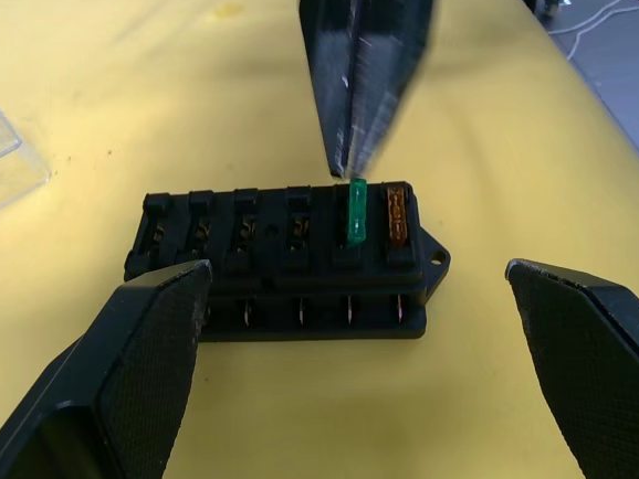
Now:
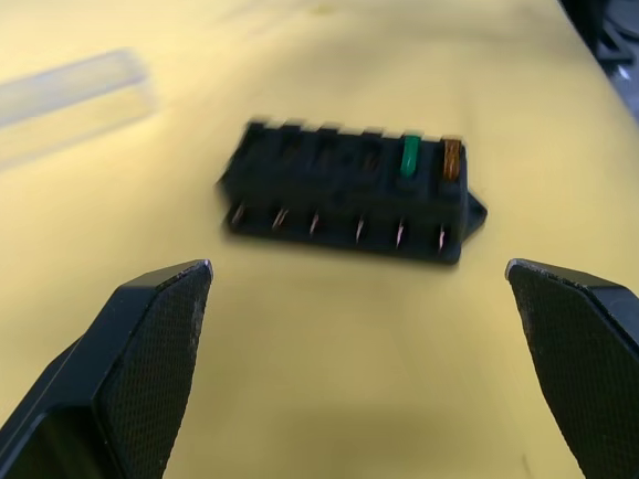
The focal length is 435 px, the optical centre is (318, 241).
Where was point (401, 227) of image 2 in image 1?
[350, 307]
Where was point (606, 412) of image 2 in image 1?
on the gripper
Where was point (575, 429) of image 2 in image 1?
on the gripper
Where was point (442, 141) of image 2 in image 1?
[384, 187]
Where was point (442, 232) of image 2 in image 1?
[400, 303]
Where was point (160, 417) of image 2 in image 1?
on the gripper
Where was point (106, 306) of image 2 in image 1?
on the gripper
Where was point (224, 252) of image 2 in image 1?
hidden
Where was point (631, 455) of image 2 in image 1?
on the gripper
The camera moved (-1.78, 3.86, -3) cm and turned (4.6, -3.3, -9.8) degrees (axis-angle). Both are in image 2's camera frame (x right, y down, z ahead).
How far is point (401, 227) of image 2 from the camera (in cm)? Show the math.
In image 1: (350, 307)
Lens distortion: small
Without the rotation = (350, 307) rotated by (-4.6, 3.3, 9.8) degrees = (361, 350)
Parallax in y = 350 - 227 = 123 px
Pixels from centre = 350 - 241 = 109 px
Depth = (focal length * move down - pixels from centre * move ahead) / parallax = (435 * 3.86 - 109 * (-3)) / 123 = (1679.1 - (-327)) / 123 = 2006.1 / 123 = 16.3 cm
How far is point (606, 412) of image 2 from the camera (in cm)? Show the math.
In image 1: it moves with the camera, so can't triangulate
Estimated depth ≈ 6.7 cm
